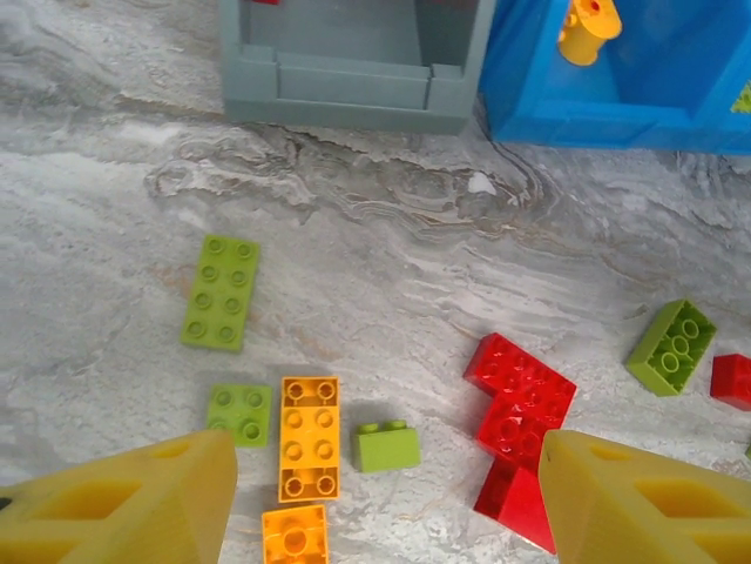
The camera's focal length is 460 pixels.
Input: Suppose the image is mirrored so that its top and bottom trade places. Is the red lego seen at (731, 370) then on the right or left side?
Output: right
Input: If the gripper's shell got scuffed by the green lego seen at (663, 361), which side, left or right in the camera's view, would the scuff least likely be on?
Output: left
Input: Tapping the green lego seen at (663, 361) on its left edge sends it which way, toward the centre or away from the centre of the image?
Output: away from the centre
